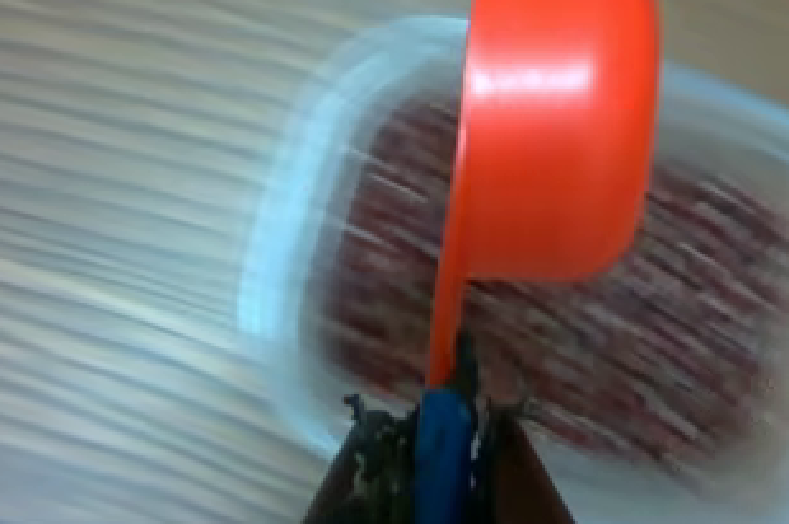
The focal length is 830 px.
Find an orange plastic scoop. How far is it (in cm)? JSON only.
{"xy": [558, 92], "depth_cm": 12.0}
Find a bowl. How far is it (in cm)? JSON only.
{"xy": [767, 502], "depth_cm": 20.8}
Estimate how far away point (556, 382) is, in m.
0.240
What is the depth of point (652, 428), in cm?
23.6
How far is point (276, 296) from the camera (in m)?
0.259
